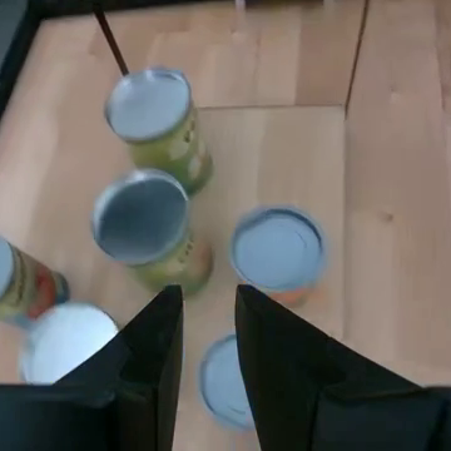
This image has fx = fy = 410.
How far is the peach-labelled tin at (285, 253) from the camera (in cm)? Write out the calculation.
Physical span ≈ 6.6 cm
Endpoints: (239, 225), (321, 275)
Span in the image = √((321 − 239)² + (275 − 225)²) = 96 px
Distance from the camera = focal length × physical span ÷ span in the image = 410 × 6.6 ÷ 96 = 28.2 cm
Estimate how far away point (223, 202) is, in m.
0.365
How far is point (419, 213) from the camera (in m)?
0.363
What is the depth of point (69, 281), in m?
0.425
